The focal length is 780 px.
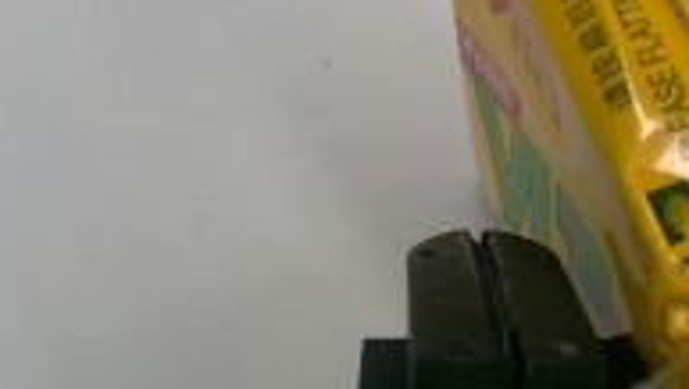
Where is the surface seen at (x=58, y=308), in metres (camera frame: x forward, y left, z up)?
(0.189, 0.067, -0.027)

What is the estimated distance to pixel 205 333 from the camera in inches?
6.99

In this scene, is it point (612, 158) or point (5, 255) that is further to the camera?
point (5, 255)

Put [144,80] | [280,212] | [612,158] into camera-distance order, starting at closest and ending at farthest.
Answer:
[612,158], [280,212], [144,80]

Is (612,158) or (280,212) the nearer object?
(612,158)

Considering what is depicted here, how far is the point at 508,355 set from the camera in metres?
0.08

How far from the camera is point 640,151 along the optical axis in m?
0.08

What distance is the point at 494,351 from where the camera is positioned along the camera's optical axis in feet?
0.26

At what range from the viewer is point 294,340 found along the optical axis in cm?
17.2

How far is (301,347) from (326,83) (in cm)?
6.4

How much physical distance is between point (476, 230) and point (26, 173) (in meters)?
0.11

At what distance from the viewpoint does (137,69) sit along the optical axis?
0.679 feet

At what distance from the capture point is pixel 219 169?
0.627 feet

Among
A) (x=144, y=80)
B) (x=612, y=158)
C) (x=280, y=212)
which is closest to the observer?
(x=612, y=158)

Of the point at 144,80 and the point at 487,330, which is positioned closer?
the point at 487,330

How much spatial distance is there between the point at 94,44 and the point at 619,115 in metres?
0.16

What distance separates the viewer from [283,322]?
17.4 cm

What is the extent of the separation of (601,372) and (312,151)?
0.393ft

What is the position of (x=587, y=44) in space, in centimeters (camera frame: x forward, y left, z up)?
(8.4, -2.7, 1.6)

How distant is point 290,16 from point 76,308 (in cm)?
8.8

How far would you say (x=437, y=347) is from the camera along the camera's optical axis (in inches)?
3.14

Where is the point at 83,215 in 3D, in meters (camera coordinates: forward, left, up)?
(0.196, 0.062, -0.006)

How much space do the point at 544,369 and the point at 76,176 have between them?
0.15 meters
